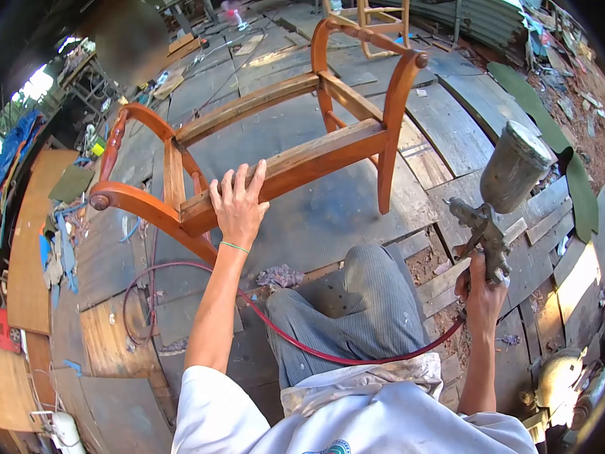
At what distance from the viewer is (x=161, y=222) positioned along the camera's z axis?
14.99 inches

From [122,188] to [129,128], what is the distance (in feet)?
6.500

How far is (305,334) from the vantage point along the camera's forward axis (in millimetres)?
536

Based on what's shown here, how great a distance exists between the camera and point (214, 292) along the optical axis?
1.147ft

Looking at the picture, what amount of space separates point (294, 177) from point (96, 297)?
135.5 cm

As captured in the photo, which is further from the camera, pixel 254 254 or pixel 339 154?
pixel 254 254

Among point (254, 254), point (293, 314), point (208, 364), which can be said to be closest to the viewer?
point (208, 364)

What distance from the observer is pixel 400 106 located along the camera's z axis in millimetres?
397

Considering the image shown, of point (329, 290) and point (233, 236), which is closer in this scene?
point (233, 236)

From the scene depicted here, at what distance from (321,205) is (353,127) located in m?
0.443

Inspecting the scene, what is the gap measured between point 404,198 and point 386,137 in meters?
0.448

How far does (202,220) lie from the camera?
41.9 centimetres

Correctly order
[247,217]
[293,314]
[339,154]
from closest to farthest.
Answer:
[247,217]
[339,154]
[293,314]

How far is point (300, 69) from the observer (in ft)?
4.269

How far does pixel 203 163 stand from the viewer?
103.6 centimetres

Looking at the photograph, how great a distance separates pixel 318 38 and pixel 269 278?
2.545ft

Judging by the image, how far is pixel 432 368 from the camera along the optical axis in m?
0.379

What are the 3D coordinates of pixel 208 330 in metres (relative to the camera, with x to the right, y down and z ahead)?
(-0.144, 0.160, 0.312)

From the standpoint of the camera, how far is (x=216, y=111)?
0.586 meters

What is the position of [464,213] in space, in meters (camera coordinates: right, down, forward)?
(0.227, -0.019, 0.267)

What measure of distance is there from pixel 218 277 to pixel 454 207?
1.266 ft

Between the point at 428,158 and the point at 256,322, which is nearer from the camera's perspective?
the point at 256,322

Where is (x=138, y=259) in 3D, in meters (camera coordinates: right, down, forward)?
(-0.799, 0.156, 0.917)
